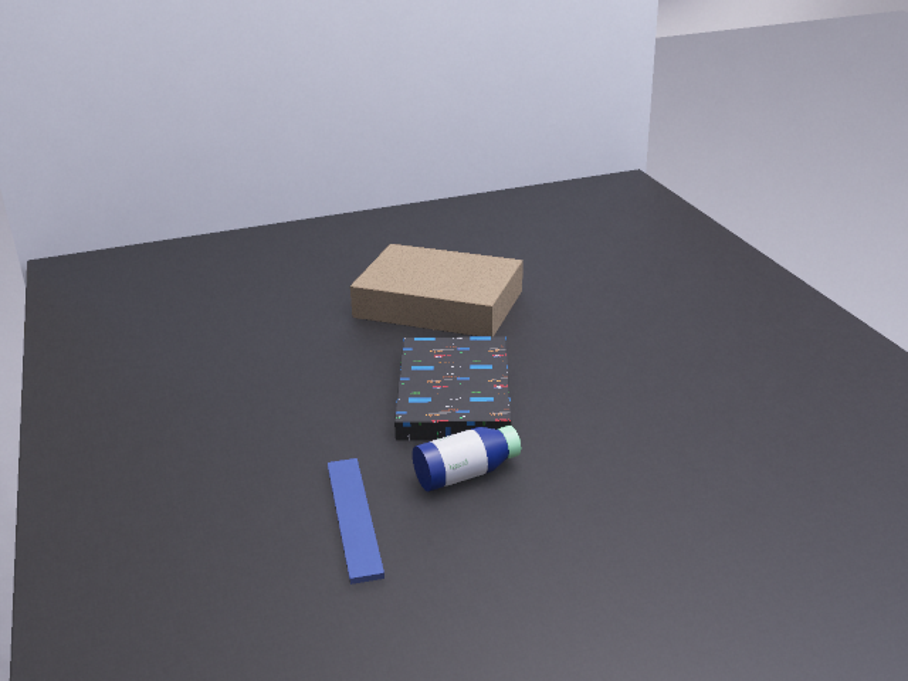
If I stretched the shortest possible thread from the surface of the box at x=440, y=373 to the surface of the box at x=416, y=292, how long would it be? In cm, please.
Roughly 3.7 cm
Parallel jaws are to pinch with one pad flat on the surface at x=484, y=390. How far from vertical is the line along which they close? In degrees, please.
Roughly 0 degrees
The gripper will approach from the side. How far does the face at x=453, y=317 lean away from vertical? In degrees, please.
Roughly 0 degrees
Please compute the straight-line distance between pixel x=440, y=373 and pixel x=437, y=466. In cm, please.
Roughly 17.9 cm
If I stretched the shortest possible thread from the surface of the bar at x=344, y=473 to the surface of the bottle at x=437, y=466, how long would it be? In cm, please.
Roughly 5.0 cm
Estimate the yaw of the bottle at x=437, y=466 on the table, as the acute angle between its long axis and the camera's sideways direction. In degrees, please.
Roughly 26 degrees
